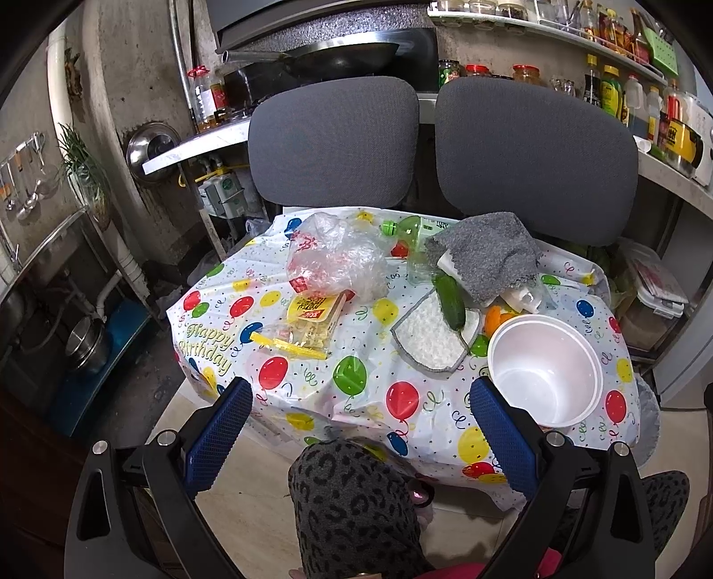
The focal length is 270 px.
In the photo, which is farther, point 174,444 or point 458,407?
point 458,407

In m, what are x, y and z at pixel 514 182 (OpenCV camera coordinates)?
(0.264, -0.205, 0.378)

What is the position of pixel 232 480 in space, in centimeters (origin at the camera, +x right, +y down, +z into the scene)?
(-36.1, 50.5, 60.5)

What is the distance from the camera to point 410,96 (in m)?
0.366

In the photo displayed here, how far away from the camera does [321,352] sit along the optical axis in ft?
1.170

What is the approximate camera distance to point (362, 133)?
42.6cm

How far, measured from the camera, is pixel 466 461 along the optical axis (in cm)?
25.4

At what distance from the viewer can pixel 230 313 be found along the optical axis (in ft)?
1.465

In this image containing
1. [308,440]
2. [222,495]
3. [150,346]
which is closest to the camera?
[308,440]

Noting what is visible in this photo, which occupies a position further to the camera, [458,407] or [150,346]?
[150,346]

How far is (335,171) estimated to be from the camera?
48.8 centimetres

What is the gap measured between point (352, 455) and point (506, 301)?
1.037ft

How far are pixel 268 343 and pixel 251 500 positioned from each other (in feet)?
1.758

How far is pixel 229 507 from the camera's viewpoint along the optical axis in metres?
0.543

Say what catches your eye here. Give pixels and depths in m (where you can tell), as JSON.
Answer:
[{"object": "crumpled clear plastic bag", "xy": [333, 258]}, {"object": "green plastic bottle", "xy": [401, 226], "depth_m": 0.461}, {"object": "yellow snack packet", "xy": [308, 316], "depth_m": 0.370}, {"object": "cucumber", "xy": [450, 298], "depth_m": 0.372}, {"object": "grey cloth", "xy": [485, 254], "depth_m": 0.363}, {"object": "balloon-print cloth", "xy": [357, 379], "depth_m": 0.325}]

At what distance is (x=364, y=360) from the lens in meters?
0.339

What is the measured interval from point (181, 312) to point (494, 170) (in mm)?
626

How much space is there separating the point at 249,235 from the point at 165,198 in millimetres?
502
